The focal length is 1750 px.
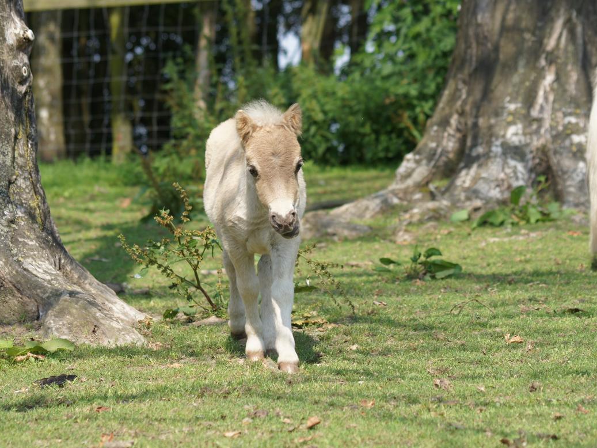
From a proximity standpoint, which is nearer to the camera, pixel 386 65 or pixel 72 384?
pixel 72 384

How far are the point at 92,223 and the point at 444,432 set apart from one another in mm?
15506

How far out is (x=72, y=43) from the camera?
153 ft

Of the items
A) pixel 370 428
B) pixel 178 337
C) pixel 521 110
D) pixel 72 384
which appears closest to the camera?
pixel 370 428

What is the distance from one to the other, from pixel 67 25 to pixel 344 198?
2069 cm

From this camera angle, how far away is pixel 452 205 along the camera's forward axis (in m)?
20.0

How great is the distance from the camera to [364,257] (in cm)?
1722

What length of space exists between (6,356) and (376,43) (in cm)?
2345

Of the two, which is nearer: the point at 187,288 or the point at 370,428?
the point at 370,428

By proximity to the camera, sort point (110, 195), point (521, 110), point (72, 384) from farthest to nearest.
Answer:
point (110, 195), point (521, 110), point (72, 384)

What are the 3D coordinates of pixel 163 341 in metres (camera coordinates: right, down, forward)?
(-0.84, 0.73, 10.92)

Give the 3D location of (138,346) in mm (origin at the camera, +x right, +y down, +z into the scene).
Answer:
(-968, 740, 10582)

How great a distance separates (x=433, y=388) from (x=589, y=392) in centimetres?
78

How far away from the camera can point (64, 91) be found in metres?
47.6

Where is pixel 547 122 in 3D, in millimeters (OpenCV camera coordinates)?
(2863, -1163, 20131)

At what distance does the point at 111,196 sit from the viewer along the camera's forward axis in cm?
2728

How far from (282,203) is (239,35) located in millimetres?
28595

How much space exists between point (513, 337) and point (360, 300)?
2769 millimetres

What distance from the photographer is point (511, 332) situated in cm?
1091

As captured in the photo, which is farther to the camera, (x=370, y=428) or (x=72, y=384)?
(x=72, y=384)

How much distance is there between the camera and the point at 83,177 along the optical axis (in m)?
29.8

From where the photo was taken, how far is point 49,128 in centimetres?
3564

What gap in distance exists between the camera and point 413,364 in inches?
375
